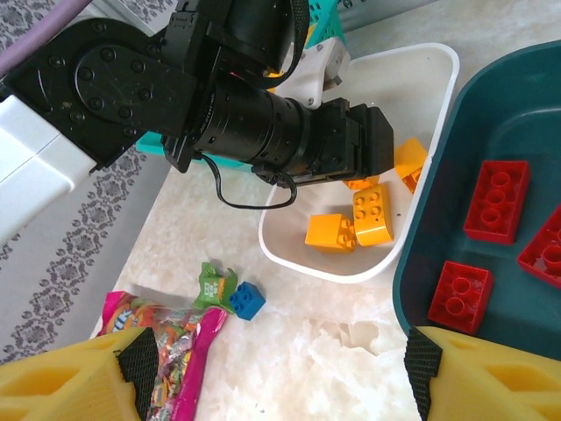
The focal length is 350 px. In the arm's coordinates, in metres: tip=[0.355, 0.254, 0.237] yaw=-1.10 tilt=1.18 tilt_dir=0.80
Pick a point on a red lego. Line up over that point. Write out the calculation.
Red lego: at (495, 208)
Going straight down, the gripper lands at: (481, 407)
Error right in the image ≈ 0.057 m
Error up in the image ≈ 0.130 m
Image right, in the arm's axes = (cos(yaw), sin(yaw)) = (cos(-1.10), sin(-1.10)) = (0.454, -0.891)
Image up, in the arm's axes = (-sin(yaw), cos(yaw)) = (0.891, 0.454)
Move = error right × image right + error up × image up = 0.057 × (0.454, -0.891) + 0.130 × (0.891, 0.454) = (0.142, 0.008) m
Target = tip + move = (0.355, 0.254) + (0.142, 0.008) = (0.497, 0.262) m
Distance to move = √(0.142² + 0.008²) = 0.142 m
Lined up already (within 0.02 m)? 0.142 ≥ 0.02, so no
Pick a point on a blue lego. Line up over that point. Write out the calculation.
Blue lego: at (246, 302)
Going straight down, the gripper lands at: (481, 407)
Error right in the image ≈ -0.208 m
Error up in the image ≈ 0.119 m
Image right, in the arm's axes = (cos(yaw), sin(yaw)) = (cos(-1.10), sin(-1.10)) = (0.454, -0.891)
Image up, in the arm's axes = (-sin(yaw), cos(yaw)) = (0.891, 0.454)
Move = error right × image right + error up × image up = -0.208 × (0.454, -0.891) + 0.119 × (0.891, 0.454) = (0.012, 0.239) m
Target = tip + move = (0.355, 0.254) + (0.012, 0.239) = (0.367, 0.493) m
Distance to move = √(0.012² + 0.239²) = 0.239 m
Lined up already (within 0.02 m)? 0.239 ≥ 0.02, so no
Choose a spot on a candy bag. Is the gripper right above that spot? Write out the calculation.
Candy bag: at (186, 332)
Going straight down, the gripper lands at: (481, 407)
Error right in the image ≈ -0.303 m
Error up in the image ≈ 0.100 m
Image right, in the arm's axes = (cos(yaw), sin(yaw)) = (cos(-1.10), sin(-1.10)) = (0.454, -0.891)
Image up, in the arm's axes = (-sin(yaw), cos(yaw)) = (0.891, 0.454)
Move = error right × image right + error up × image up = -0.303 × (0.454, -0.891) + 0.100 × (0.891, 0.454) = (-0.048, 0.315) m
Target = tip + move = (0.355, 0.254) + (-0.048, 0.315) = (0.307, 0.569) m
Distance to move = √((-0.048)² + 0.315²) = 0.319 m
Lined up (within 0.02 m)? 0.319 ≥ 0.02, so no
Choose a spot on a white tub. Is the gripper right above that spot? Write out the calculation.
White tub: at (408, 81)
Going straight down, the gripper lands at: (481, 407)
Error right in the image ≈ 0.031 m (measured parallel to the ground, though from here the point appears left of the landing spot)
Error up in the image ≈ 0.304 m
Image right, in the arm's axes = (cos(yaw), sin(yaw)) = (cos(-1.10), sin(-1.10)) = (0.454, -0.891)
Image up, in the arm's axes = (-sin(yaw), cos(yaw)) = (0.891, 0.454)
Move = error right × image right + error up × image up = 0.031 × (0.454, -0.891) + 0.304 × (0.891, 0.454) = (0.285, 0.110) m
Target = tip + move = (0.355, 0.254) + (0.285, 0.110) = (0.640, 0.364) m
Distance to move = √(0.285² + 0.110²) = 0.305 m
Lined up (within 0.02 m)? 0.305 ≥ 0.02, so no
